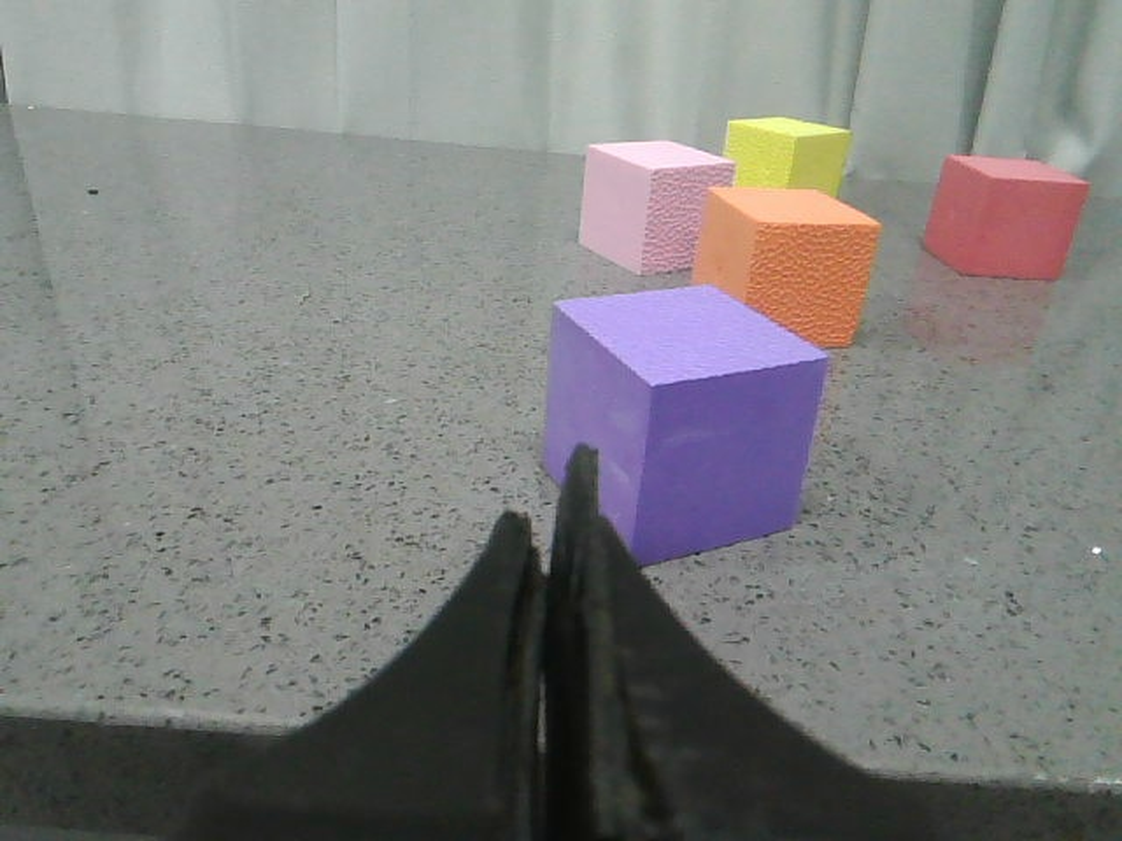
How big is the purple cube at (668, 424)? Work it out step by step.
Actual span ≈ 8.2 cm
Endpoints: (546, 424), (814, 424)
Span in pixels = 814 - 546 = 268 px
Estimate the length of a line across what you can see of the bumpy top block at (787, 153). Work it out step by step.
Actual span ≈ 8.2 cm
Endpoints: (724, 147), (843, 160)
Span in pixels = √((843 - 724)² + (160 - 147)²) = 120 px
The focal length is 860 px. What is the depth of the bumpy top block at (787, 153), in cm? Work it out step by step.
Distance = focal length × actual span / span in pixels = 860 × 8.2 / 120 = 58.8 cm
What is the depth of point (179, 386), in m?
0.317
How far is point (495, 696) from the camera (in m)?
0.072
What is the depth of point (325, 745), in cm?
6.3
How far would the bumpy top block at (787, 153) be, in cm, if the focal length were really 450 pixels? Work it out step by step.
Distance = focal length × actual span / span in pixels = 450 × 8.2 / 120 = 30.7 cm
